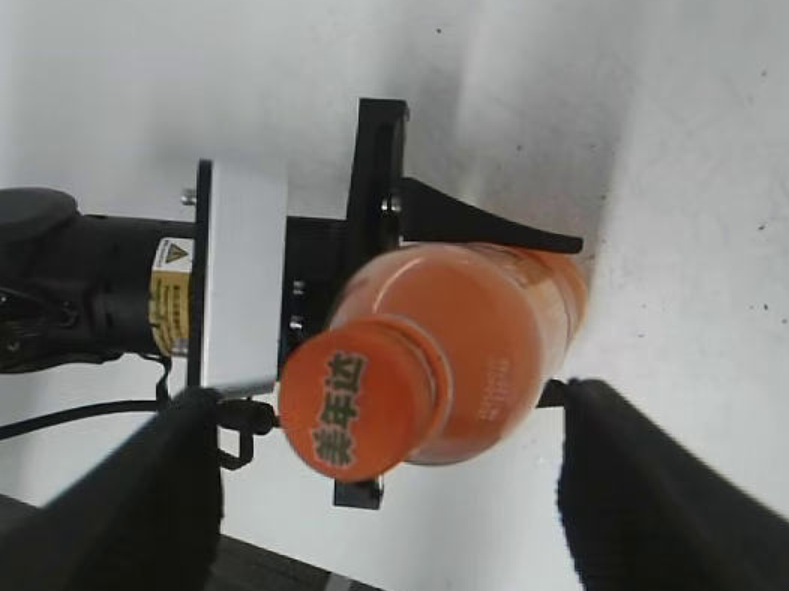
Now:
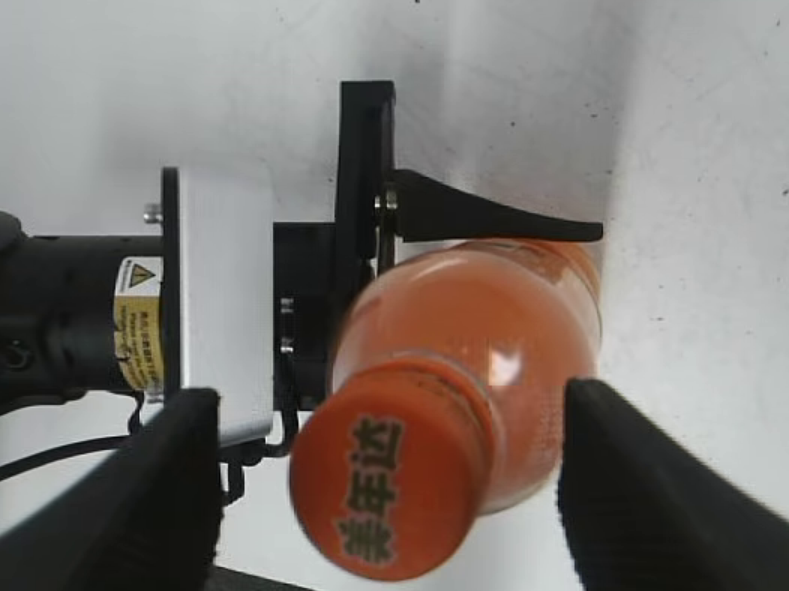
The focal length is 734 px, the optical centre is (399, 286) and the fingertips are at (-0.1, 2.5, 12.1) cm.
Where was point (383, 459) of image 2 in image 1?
[349, 385]
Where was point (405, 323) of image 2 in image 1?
[386, 293]
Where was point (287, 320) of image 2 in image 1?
[297, 300]
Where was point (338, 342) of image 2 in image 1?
[334, 313]
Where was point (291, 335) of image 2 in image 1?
[301, 314]
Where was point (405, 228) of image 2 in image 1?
[407, 229]
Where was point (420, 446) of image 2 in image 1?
[378, 378]
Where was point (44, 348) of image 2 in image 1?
[89, 310]
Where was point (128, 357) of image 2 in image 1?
[159, 324]
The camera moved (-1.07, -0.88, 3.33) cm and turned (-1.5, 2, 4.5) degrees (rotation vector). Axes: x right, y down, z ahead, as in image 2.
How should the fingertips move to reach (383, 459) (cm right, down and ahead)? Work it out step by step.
Same point in image 1: (349, 385)
Lens distortion: small
Corrected for the turn = (349, 385) rotated by (1.5, -2, -4.5) degrees = (331, 370)
Parallax in y = 370 − 459 = -89 px
Pixels from centre = 370 − 286 = 84 px
Depth = (focal length × move down − pixels from centre × move ahead) ÷ parallax = (734 × (-0.88) − 84 × 3.33) ÷ (-89) = (-645.92 − 279.72) ÷ (-89) = -925.64 ÷ (-89) = 10.4 cm
Right of the camera = (x − centre x) × depth ÷ focal length = (383 − 399) × 10.4 ÷ 734 = -0.2 cm
Down from the camera = (y − centre y) × depth ÷ focal length = (459 − 286) × 10.4 ÷ 734 = 2.5 cm
From the fingertips = (right, down, depth) − fingertips = (-0.2, 2.5, 10.4) − (-0.1, 2.5, 12.1) = (-0.1, 0.0, -1.7) cm
Is that point where the fingertips would close? yes
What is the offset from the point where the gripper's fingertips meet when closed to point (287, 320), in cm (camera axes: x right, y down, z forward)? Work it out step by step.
Same point in image 1: (297, 300)
Lens distortion: small
Corrected for the turn = (297, 300) rotated by (1.5, -2, -4.5) degrees = (271, 290)
Parallax in y = 290 − 320 = -30 px
Pixels from centre = 290 − 286 = 4 px
Depth = (focal length × move down − pixels from centre × move ahead) ÷ parallax = (734 × (-0.88) − 4 × 3.33) ÷ (-30) = (-645.92 − 13.32) ÷ (-30) = -659.24 ÷ (-30) = 22.0 cm
Right of the camera = (x − centre x) × depth ÷ focal length = (287 − 399) × 22.0 ÷ 734 = -3.4 cm
Down from the camera = (y − centre y) × depth ÷ focal length = (320 − 286) × 22.0 ÷ 734 = 1.0 cm
From the fingertips = (right, down, depth) − fingertips = (-3.4, 1.0, 22.0) − (-0.1, 2.5, 12.1) = (-3.3, -1.5, 9.9) cm
Is that point where the fingertips would close? no
